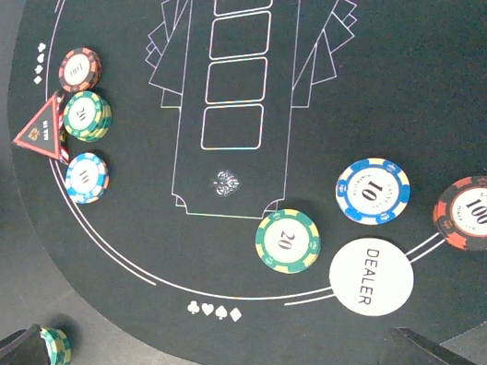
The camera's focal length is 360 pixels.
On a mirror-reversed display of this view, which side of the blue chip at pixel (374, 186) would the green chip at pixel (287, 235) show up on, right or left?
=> Right.
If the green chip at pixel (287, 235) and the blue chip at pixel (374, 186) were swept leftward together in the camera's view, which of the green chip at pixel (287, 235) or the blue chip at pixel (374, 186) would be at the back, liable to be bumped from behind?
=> The blue chip.
